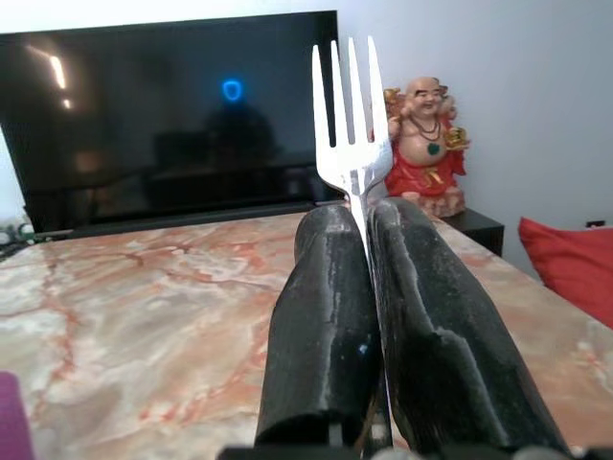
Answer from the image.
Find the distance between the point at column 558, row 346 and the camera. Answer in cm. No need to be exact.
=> About 38 centimeters
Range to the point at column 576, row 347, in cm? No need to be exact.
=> About 37 centimeters
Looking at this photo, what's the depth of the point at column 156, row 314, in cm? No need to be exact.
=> About 50 centimeters
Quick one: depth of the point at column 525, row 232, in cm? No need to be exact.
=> About 87 centimeters
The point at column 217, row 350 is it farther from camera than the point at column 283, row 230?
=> No
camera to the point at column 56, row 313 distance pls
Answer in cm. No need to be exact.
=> About 54 centimeters
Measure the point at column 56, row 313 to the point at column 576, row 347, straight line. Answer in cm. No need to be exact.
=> About 63 centimeters
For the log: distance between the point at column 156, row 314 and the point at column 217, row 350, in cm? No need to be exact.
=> About 13 centimeters
